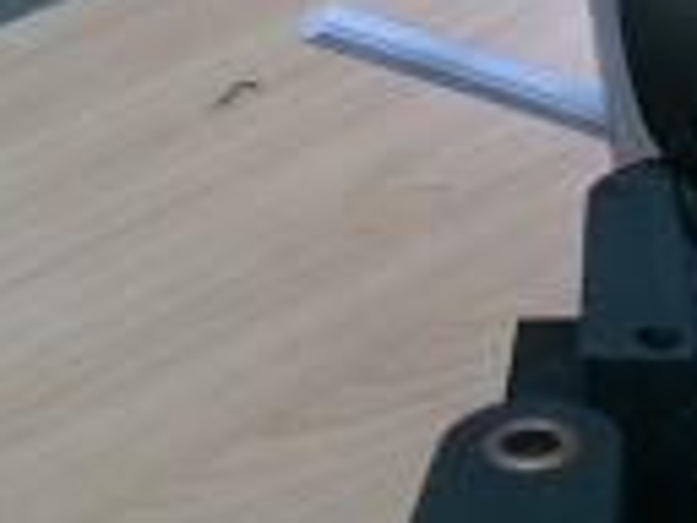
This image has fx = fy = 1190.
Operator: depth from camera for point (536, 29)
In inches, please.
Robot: 16.8 inches
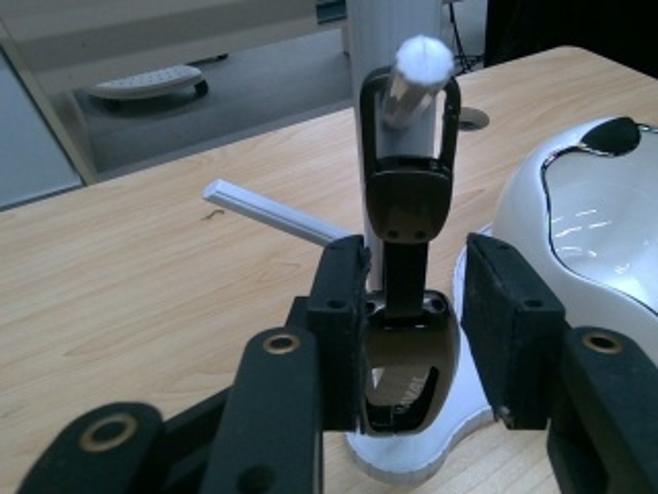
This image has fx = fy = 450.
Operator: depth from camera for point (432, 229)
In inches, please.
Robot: 3.5 inches
